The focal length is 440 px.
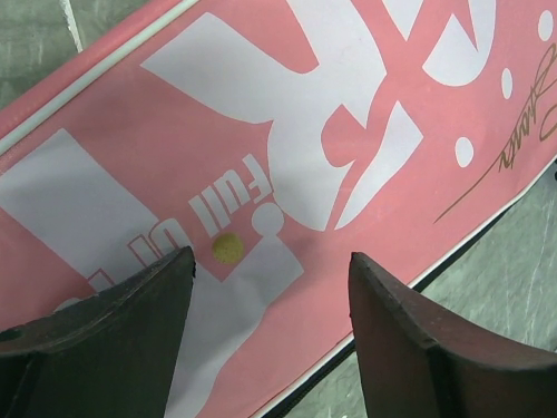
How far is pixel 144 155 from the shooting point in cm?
14.2

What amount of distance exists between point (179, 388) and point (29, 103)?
110mm

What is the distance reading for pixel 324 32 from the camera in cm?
17.2

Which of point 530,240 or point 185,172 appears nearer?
point 185,172

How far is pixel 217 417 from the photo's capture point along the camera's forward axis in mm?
176

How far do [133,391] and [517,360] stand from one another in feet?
0.265

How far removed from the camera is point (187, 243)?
0.154 m

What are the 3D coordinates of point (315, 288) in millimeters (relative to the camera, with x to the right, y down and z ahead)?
(16, 35, 191)

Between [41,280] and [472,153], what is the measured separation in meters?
0.215

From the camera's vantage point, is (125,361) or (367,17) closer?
(125,361)

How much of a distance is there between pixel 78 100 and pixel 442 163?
17.3 cm

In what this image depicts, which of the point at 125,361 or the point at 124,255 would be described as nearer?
the point at 125,361

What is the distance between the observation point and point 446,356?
0.216 ft

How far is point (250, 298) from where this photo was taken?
6.77 inches

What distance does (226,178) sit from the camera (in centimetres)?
15.8

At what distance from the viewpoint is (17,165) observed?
124 mm

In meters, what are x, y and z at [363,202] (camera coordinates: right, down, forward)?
(0.038, -0.003, 0.197)

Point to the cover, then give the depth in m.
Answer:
(319, 105), 0.175 m
